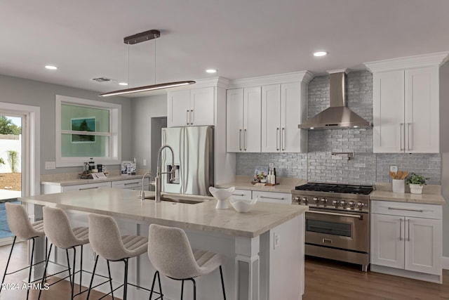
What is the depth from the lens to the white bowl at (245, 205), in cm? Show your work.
Opposite edges: (229, 201), (257, 201)
Real span parallel to the image plane: about 21.4 cm
Span in pixels = 257 - 229 = 28 px
Focal length: about 320 px
Distance from the camera = focal length * real span / span in pixels = 320 * 21.4 / 28 = 244.6 cm
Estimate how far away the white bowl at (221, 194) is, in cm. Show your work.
Opposite edges: (208, 190), (234, 190)
Real span parallel to the image plane: about 21.6 cm
Span in pixels = 234 - 208 = 26 px
Distance from the camera = focal length * real span / span in pixels = 320 * 21.6 / 26 = 265.8 cm
